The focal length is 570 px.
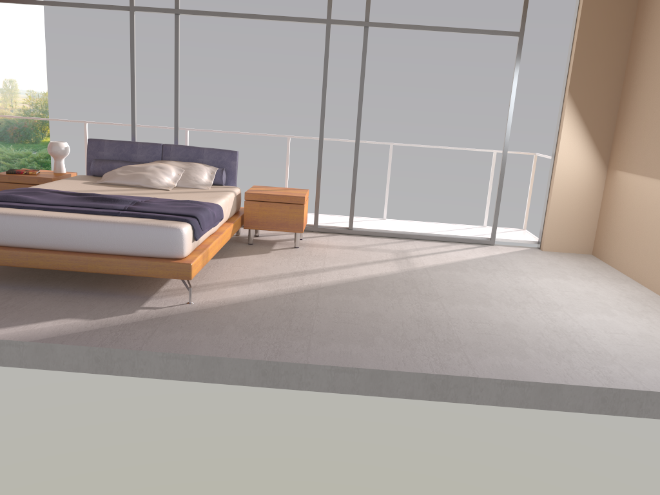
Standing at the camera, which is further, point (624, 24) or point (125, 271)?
point (624, 24)

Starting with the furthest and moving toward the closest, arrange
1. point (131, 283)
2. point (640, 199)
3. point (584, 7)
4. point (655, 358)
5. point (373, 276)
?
point (584, 7), point (640, 199), point (373, 276), point (131, 283), point (655, 358)

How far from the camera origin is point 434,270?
18.3ft

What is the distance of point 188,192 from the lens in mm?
5625

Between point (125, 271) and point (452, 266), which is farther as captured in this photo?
point (452, 266)

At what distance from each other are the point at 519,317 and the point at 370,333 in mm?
1305

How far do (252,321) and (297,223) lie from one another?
2158mm

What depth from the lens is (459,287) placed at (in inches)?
200

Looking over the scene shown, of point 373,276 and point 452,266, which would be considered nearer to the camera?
point 373,276

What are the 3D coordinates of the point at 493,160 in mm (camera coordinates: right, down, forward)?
(2113, -1121, 7393)

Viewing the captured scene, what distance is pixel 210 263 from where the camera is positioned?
529 cm

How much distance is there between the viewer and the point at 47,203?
14.7 feet

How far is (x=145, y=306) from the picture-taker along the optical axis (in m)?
4.10

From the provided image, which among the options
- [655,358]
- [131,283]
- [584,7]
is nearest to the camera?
[655,358]

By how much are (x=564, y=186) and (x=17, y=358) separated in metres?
5.71

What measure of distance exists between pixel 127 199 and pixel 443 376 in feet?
9.50

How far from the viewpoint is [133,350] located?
3384mm

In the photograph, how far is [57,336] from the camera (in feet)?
11.5

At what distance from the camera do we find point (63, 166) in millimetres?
6321

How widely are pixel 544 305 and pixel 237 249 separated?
2987 mm

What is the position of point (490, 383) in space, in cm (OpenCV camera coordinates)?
(94, 79, 335)

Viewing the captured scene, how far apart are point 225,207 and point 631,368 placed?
3613 mm

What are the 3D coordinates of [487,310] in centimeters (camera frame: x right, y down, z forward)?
(124, 50, 451)
